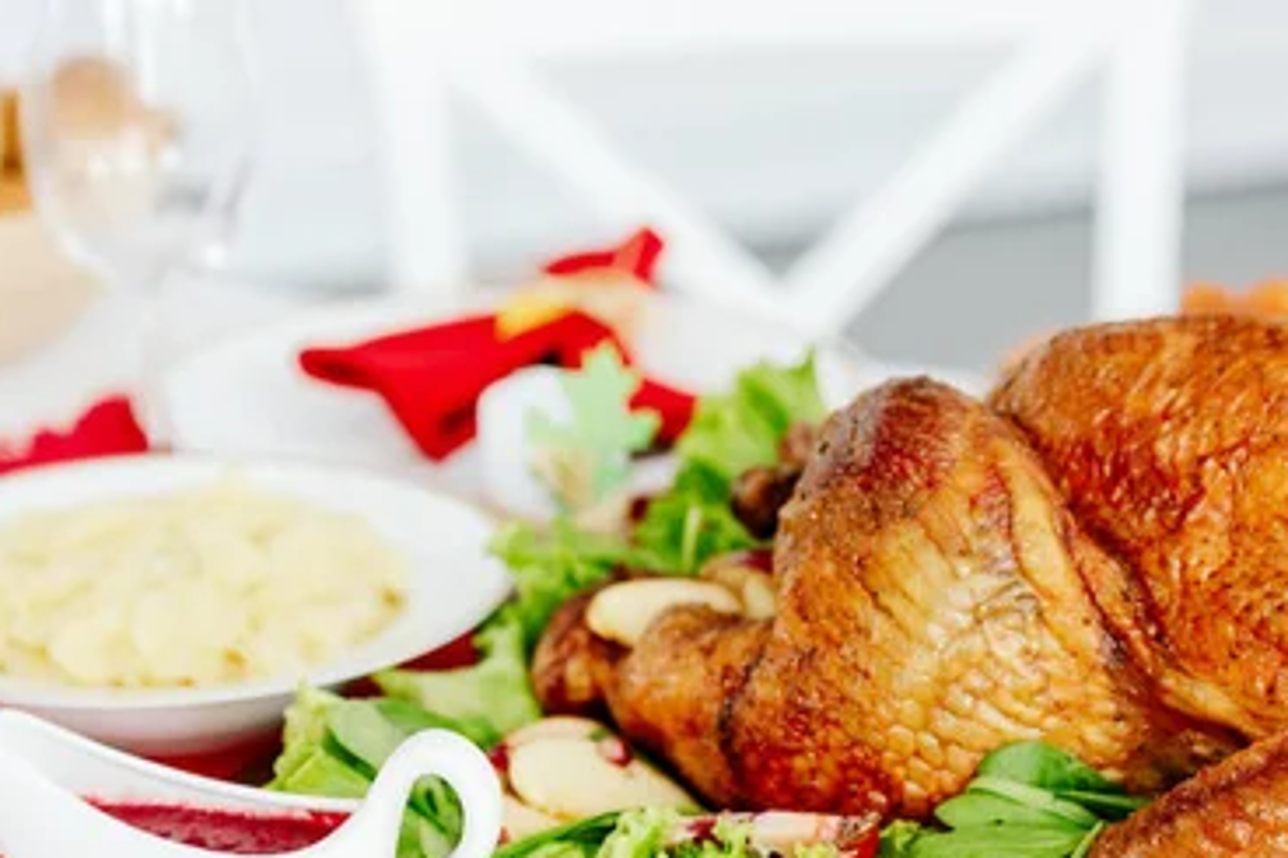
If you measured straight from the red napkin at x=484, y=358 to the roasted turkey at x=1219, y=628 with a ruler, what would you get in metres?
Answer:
The actual distance between the red napkin at x=484, y=358 and the roasted turkey at x=1219, y=628 is close to 0.49 metres.
